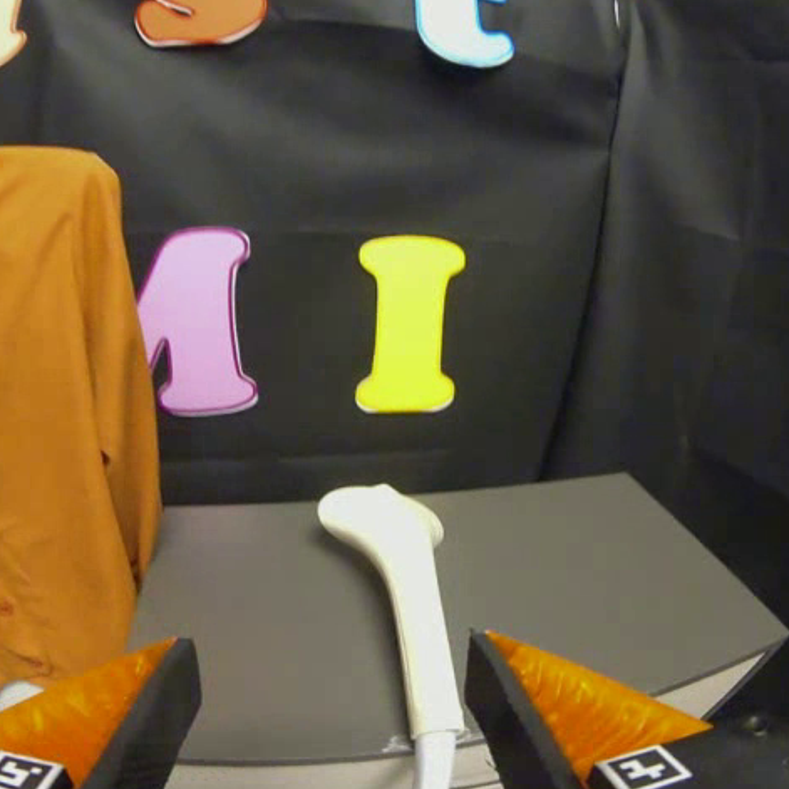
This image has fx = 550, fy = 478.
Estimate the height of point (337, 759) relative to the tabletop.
It's 0.0 cm up.

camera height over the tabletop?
It's 32.2 cm up.

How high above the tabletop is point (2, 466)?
Its height is 14.4 cm.

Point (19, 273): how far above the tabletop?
It's 29.6 cm up.

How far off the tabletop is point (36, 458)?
Its height is 15.0 cm.

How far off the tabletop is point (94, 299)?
Its height is 26.8 cm.

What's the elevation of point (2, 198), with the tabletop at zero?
It's 36.0 cm up.

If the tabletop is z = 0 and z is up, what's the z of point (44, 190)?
It's 36.0 cm up.

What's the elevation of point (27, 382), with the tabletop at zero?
Its height is 21.2 cm.

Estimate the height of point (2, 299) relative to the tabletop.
It's 27.9 cm up.

